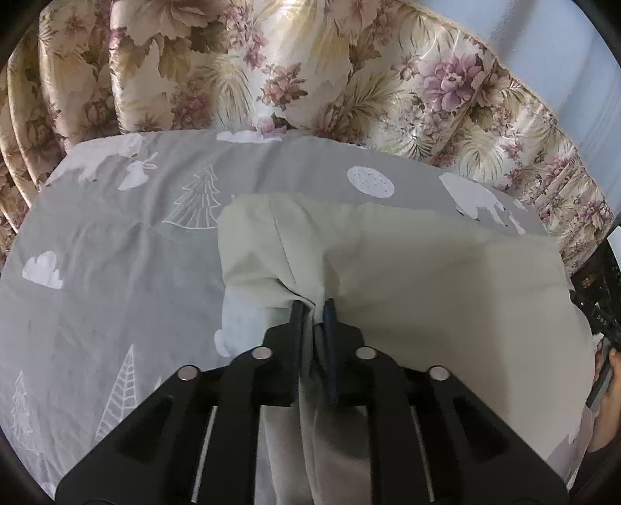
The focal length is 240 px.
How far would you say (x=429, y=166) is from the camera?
1.116ft

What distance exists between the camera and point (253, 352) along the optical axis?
7.9 cm

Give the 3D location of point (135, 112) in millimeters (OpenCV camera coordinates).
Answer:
(-238, -187, 222)

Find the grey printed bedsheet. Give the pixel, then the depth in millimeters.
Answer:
[109,248], 145 millimeters

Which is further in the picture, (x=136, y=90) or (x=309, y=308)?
(x=136, y=90)

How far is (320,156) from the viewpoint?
0.270 meters

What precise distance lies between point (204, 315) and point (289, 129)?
254mm

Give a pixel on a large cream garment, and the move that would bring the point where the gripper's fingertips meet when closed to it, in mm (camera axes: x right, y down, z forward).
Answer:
(427, 295), offset (92, 1, 38)

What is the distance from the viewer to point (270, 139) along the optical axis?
271mm

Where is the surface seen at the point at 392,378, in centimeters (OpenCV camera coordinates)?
(2.6, 4.1, 6.6)

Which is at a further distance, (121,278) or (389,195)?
(389,195)

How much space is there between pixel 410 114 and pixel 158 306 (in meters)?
0.437

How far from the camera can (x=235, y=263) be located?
14.0cm

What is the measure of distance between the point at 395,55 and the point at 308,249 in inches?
14.58

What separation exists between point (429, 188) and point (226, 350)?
310 mm

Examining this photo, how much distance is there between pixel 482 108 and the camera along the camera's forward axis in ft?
1.108

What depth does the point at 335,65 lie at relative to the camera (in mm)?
231

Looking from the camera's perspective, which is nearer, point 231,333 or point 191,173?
point 231,333

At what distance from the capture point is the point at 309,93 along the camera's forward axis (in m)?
0.250
